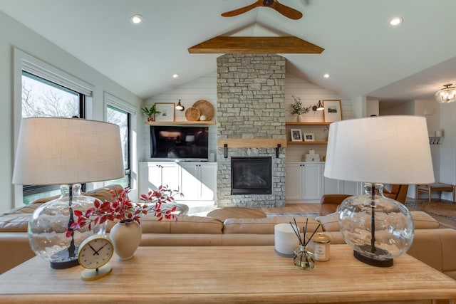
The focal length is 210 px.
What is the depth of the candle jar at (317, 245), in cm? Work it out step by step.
Edges: (319, 232), (319, 261)
Real size ≈ 13.4 cm
Apparent size = 261 - 232 = 29 px
Distance = focal length * real size / apparent size = 210 * 13.4 / 29 = 97.0 cm
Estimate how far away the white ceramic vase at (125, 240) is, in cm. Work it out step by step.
Edges: (125, 221), (125, 260)
Real size ≈ 17.4 cm
Apparent size = 260 - 221 = 39 px
Distance = focal length * real size / apparent size = 210 * 17.4 / 39 = 93.7 cm
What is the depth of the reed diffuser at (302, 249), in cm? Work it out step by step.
Edges: (307, 218), (307, 269)
Real size ≈ 22.8 cm
Apparent size = 269 - 218 = 51 px
Distance = focal length * real size / apparent size = 210 * 22.8 / 51 = 93.9 cm
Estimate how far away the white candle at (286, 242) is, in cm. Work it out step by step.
Edges: (286, 223), (286, 256)
Real size ≈ 16.2 cm
Apparent size = 256 - 223 = 33 px
Distance = focal length * real size / apparent size = 210 * 16.2 / 33 = 103.1 cm
